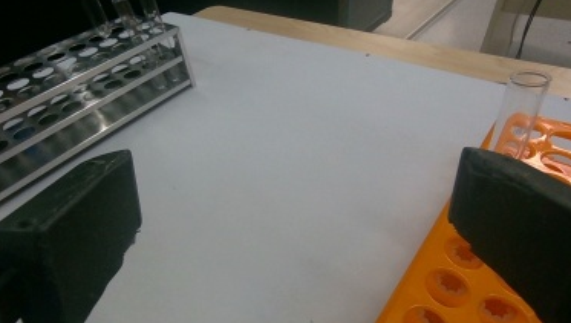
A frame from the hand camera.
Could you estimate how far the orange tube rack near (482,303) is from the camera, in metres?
0.146
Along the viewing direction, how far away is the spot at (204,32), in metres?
0.520
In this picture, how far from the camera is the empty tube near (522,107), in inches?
6.0
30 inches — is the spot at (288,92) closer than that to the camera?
yes
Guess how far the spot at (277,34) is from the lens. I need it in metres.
0.537
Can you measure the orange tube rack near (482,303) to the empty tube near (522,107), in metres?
0.088
